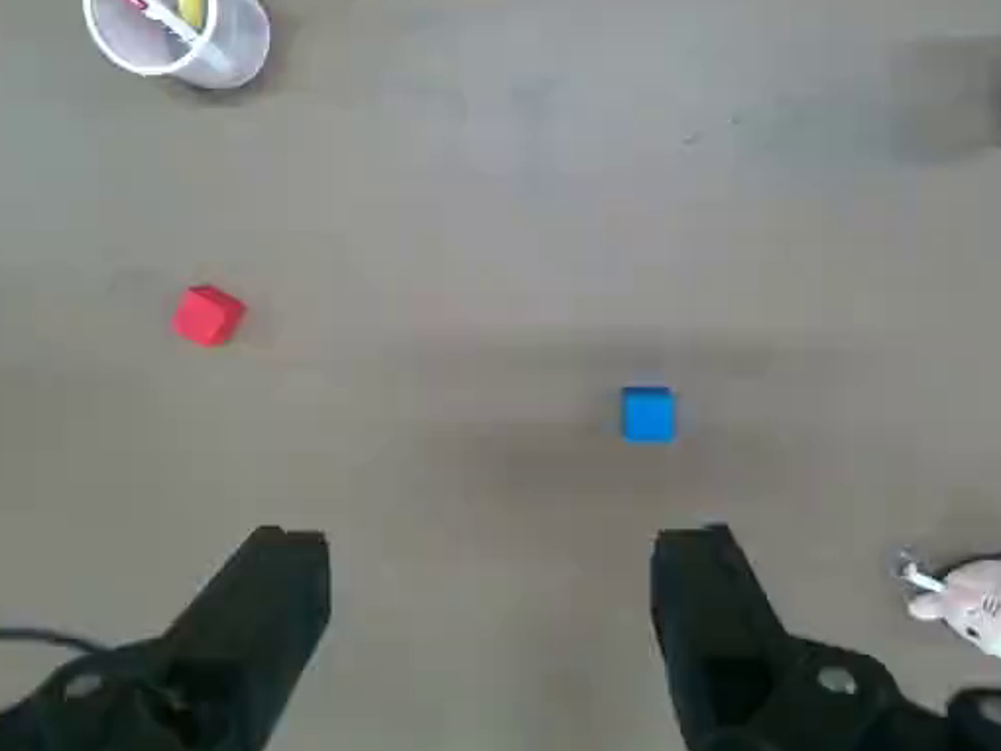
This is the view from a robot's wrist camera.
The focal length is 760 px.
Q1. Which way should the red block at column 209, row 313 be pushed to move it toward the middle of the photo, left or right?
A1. Right

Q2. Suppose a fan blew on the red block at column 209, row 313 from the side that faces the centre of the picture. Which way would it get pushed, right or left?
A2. Left

